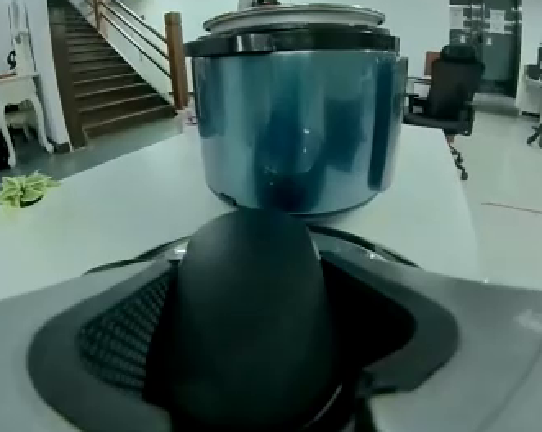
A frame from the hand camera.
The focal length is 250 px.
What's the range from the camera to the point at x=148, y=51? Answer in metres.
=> The estimated depth of the point at x=148, y=51 from the camera is 2.768 metres.
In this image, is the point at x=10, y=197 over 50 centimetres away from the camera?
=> Nope
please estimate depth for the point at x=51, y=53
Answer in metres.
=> Measured from the camera, the point at x=51, y=53 is 1.241 metres away.
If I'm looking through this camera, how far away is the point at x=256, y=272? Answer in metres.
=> In this image, the depth of the point at x=256, y=272 is roughly 0.103 metres.
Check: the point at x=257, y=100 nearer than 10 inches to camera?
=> Yep
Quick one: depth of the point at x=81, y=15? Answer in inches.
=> The point at x=81, y=15 sits 106.7 inches from the camera.
